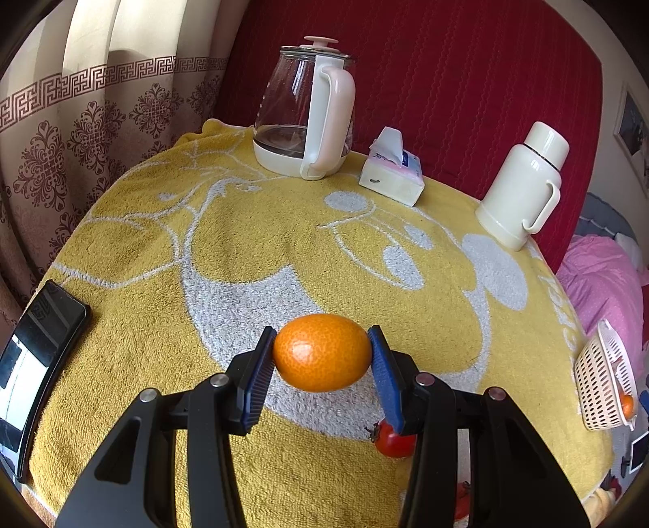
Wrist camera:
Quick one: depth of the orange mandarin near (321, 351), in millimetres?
97 mm
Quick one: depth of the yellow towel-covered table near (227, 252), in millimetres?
203 mm
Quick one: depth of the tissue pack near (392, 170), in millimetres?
327 mm
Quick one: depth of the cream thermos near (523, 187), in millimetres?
304 mm
